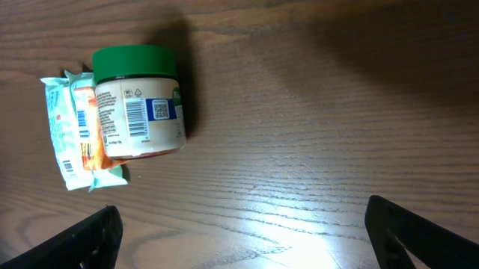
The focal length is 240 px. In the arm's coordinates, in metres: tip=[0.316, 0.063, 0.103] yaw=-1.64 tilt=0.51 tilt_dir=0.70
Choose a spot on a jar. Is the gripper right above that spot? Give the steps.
Jar: pixel (137, 90)
Spot straight below the gripper: (288, 166)
Gap right in the picture ≈ -0.102 m
Gap up in the picture ≈ 0.060 m
Picture right, in the arm's axes = (cos(yaw), sin(yaw)) = (cos(-1.64), sin(-1.64)) = (-0.069, -0.998)
Picture up, in the arm's axes = (-sin(yaw), cos(yaw)) = (0.998, -0.069)
Move = gap right × picture right + gap up × picture up = -0.102 × (-0.069, -0.998) + 0.060 × (0.998, -0.069) = (0.067, 0.098) m
New position = tip + move = (0.316, 0.063) + (0.067, 0.098) = (0.383, 0.161) m
Length of the move = √(0.067² + 0.098²) = 0.119 m
Lined up (within 0.02 m)? 0.119 ≥ 0.02, so no
